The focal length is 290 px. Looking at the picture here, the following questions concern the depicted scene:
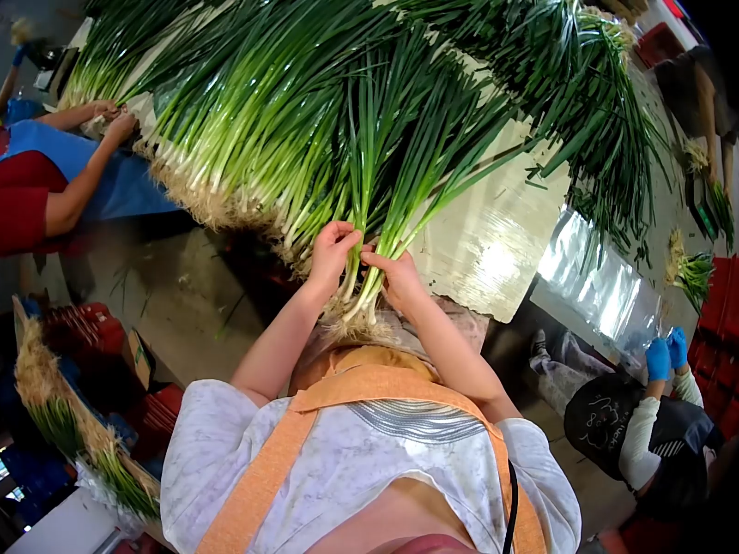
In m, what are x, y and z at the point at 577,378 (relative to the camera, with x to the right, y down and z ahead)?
(0.959, 0.451, 0.981)

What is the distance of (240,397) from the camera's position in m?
0.295

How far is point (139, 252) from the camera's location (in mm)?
1432

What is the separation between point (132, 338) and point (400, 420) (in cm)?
211.3

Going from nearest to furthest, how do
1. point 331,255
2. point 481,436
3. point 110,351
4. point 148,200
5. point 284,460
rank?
1. point 284,460
2. point 481,436
3. point 331,255
4. point 148,200
5. point 110,351

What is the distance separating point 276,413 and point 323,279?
21.4 cm

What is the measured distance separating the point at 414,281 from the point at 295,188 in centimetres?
30.4

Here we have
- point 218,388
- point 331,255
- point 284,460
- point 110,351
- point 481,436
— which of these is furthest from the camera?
point 110,351

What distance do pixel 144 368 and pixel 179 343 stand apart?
330mm

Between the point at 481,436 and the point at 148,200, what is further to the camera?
the point at 148,200

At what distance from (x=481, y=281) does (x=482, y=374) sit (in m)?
0.248

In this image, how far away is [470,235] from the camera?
0.570m

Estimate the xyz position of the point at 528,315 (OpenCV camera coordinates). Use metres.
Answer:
(0.836, 0.200, 1.321)

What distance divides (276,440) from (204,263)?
1440mm

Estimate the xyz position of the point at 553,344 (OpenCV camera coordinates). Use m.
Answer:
(1.057, 0.377, 1.347)

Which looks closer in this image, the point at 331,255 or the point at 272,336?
the point at 272,336

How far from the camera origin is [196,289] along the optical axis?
55.18 inches

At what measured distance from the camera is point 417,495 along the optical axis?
0.188 metres

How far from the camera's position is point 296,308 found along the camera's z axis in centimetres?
40.2

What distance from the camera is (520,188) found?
554 mm

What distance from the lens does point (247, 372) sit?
14.08 inches

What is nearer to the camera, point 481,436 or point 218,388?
point 481,436

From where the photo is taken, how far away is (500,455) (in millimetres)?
213
